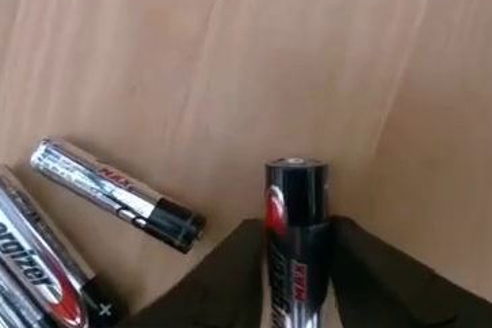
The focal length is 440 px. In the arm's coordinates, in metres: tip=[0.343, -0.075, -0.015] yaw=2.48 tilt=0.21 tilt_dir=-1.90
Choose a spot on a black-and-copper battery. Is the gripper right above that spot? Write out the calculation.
Black-and-copper battery: pixel (296, 175)
Where the gripper would land: (303, 242)
Gap right in the picture ≈ -0.002 m
Gap up in the picture ≈ 0.020 m
Picture right, in the arm's axes = (cos(yaw), sin(yaw)) = (cos(2.48), sin(2.48)) = (-0.789, 0.614)
Picture up, in the arm's axes = (-sin(yaw), cos(yaw)) = (-0.614, -0.789)
Move = gap right * picture right + gap up * picture up = -0.002 * (-0.789, 0.614) + 0.020 * (-0.614, -0.789) = (-0.011, -0.017) m
Target = tip + move = (0.343, -0.075) + (-0.011, -0.017) = (0.332, -0.092) m
Length of the move = sqrt((-0.011)^2 + (-0.017)^2) = 0.02025 m
Lined up (within 0.02 m)? 0.02025 >= 0.02, so no
